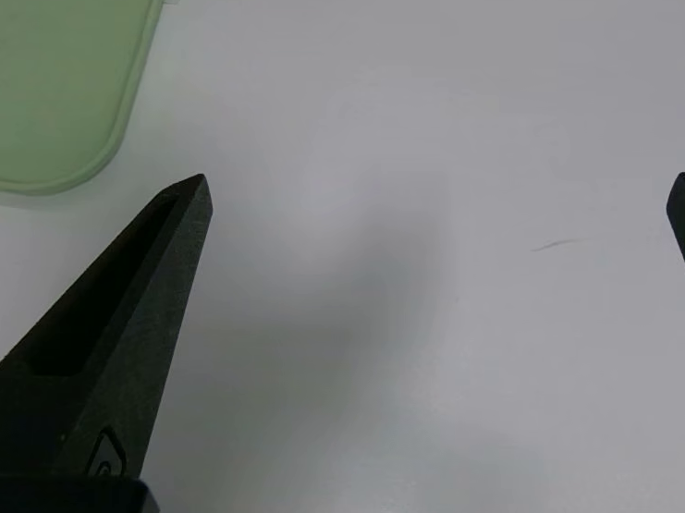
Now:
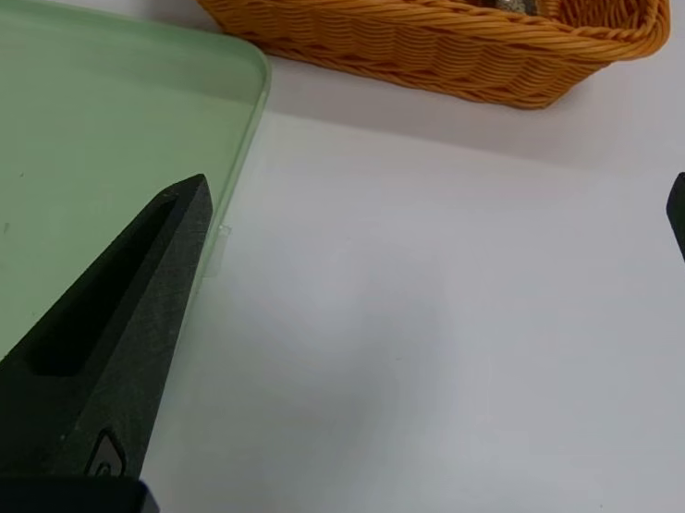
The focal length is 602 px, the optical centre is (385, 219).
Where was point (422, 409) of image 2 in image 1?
[397, 131]
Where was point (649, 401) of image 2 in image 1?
[618, 129]
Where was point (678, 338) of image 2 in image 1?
[648, 74]
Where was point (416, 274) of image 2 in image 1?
[389, 7]
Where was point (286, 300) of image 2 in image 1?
[254, 29]
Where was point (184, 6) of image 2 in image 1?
out of view
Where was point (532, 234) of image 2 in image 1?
out of view
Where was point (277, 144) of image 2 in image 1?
out of view
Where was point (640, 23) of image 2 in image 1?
out of view
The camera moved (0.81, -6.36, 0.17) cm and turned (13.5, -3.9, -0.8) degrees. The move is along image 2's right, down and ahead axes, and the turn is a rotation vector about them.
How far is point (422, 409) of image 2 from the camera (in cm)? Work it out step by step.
Same point in image 1: (397, 131)
Lens distortion: small
Without the rotation = (397, 131) rotated by (-13.5, 3.9, 0.8) degrees = (438, 274)
Shift in y = 274 - 409 = -135 px
Pixels from centre = 274 - 219 = 55 px
Depth = (focal length · move down - pixels from centre · move ahead) / shift = (602 · (-6.36) - 55 · 0.17) / (-135) = (-3828.72 - 9.35) / (-135) = -3838.07 / (-135) = 28.4 cm
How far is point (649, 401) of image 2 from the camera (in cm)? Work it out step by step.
Same point in image 1: (618, 129)
Lens distortion: small
Without the rotation = (618, 129) rotated by (-13.5, 3.9, 0.8) degrees = (665, 275)
Shift in y = 275 - 401 = -126 px
Pixels from centre = 275 - 219 = 56 px
Depth = (focal length · move down - pixels from centre · move ahead) / shift = (602 · (-6.36) - 56 · 0.17) / (-126) = (-3828.72 - 9.52) / (-126) = -3838.24 / (-126) = 30.5 cm
